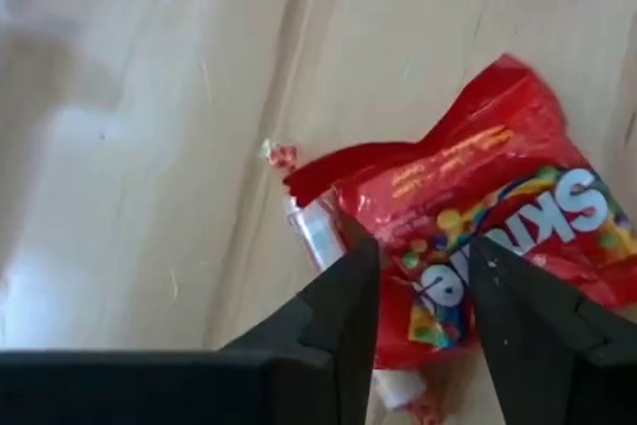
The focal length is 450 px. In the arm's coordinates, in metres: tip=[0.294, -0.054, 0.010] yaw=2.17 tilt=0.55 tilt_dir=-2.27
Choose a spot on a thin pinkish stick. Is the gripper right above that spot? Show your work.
Thin pinkish stick: at (318, 230)
Going straight down, the gripper lands at: (426, 257)
Offset right in the picture ≈ -0.029 m
Offset up in the picture ≈ 0.007 m
Picture right, in the arm's axes = (cos(yaw), sin(yaw)) = (cos(2.17), sin(2.17)) = (-0.564, 0.826)
Picture up, in the arm's axes = (-sin(yaw), cos(yaw)) = (-0.826, -0.564)
Move = offset right × picture right + offset up × picture up = -0.029 × (-0.564, 0.826) + 0.007 × (-0.826, -0.564) = (0.011, -0.028) m
New position = tip + move = (0.294, -0.054) + (0.011, -0.028) = (0.305, -0.082) m
Distance to move = √(0.011² + (-0.028)²) = 0.030 m
Lined up (within 0.02 m)? 0.030 ≥ 0.02, so no
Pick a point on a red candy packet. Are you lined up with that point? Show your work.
Red candy packet: at (520, 237)
Going straight down, the gripper lands at: (426, 257)
Offset right in the picture ≈ 0.022 m
Offset up in the picture ≈ 0.004 m
Picture right, in the arm's axes = (cos(yaw), sin(yaw)) = (cos(2.17), sin(2.17)) = (-0.564, 0.826)
Picture up, in the arm's axes = (-sin(yaw), cos(yaw)) = (-0.826, -0.564)
Move = offset right × picture right + offset up × picture up = 0.022 × (-0.564, 0.826) + 0.004 × (-0.826, -0.564) = (-0.016, 0.016) m
New position = tip + move = (0.294, -0.054) + (-0.016, 0.016) = (0.278, -0.038) m
Distance to move = √((-0.016)² + 0.016²) = 0.023 m
Lined up (within 0.02 m)? 0.023 ≥ 0.02, so no
